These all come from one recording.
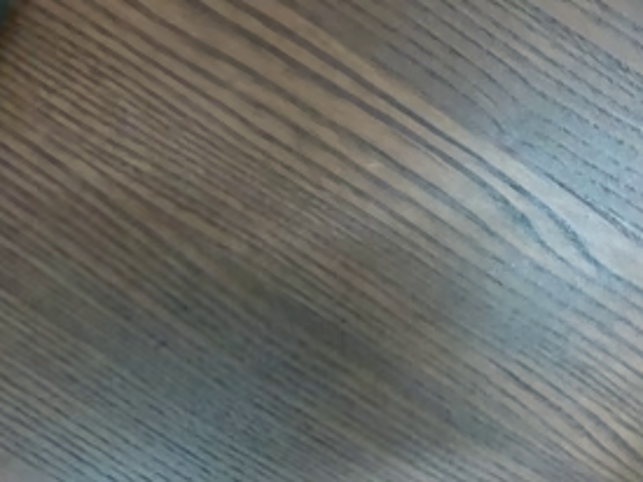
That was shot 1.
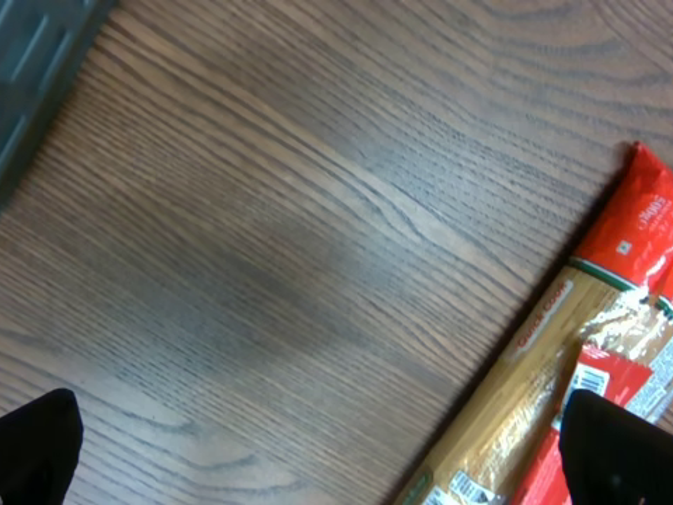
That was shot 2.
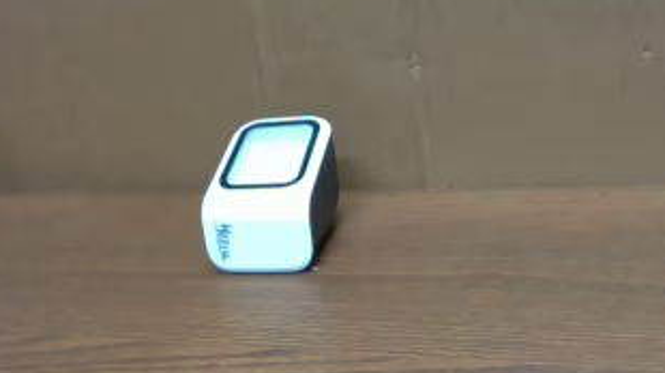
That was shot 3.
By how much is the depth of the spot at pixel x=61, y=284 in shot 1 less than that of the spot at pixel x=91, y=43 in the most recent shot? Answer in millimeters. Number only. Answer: 481
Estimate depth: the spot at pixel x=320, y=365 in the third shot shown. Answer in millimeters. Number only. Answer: 426
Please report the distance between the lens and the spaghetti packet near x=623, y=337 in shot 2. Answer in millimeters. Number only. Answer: 217
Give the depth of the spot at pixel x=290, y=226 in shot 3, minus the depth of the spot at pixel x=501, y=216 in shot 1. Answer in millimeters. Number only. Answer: 295
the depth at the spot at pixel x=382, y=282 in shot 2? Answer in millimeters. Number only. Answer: 241
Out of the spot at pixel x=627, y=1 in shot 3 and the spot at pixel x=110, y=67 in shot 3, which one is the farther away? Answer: spot at pixel x=110, y=67 in shot 3
